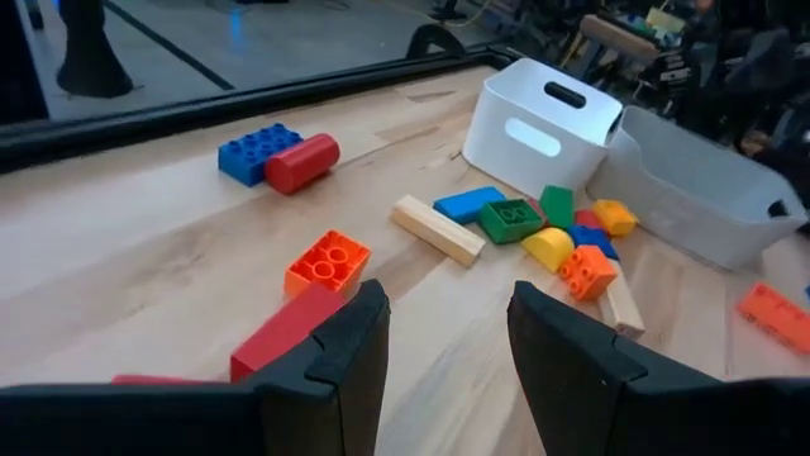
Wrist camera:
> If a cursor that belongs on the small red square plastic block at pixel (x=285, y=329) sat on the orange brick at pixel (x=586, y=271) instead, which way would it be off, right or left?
right
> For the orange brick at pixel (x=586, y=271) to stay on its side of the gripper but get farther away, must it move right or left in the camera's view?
right
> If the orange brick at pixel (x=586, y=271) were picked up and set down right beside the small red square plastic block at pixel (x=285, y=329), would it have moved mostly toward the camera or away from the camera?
toward the camera
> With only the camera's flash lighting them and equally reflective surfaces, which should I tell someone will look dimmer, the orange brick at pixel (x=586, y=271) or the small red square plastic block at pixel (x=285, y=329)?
the orange brick
